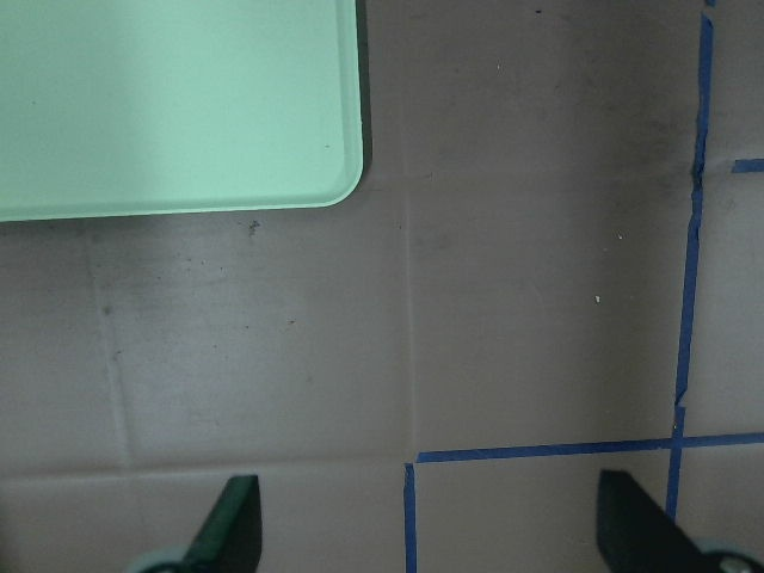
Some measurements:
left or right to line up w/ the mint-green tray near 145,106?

left

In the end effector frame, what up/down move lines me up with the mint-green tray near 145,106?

16.5 centimetres up

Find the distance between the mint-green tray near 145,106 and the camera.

40.9 centimetres

